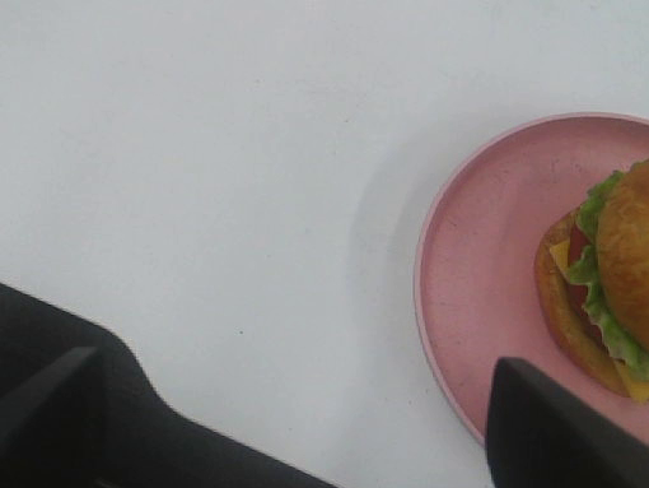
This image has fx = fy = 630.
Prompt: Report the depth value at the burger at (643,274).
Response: ~266 mm

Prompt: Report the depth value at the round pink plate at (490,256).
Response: ~343 mm

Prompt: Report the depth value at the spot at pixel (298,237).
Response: ~347 mm

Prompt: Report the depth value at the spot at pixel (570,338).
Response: ~312 mm

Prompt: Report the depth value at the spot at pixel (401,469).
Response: ~319 mm

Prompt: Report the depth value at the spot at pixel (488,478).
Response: ~320 mm

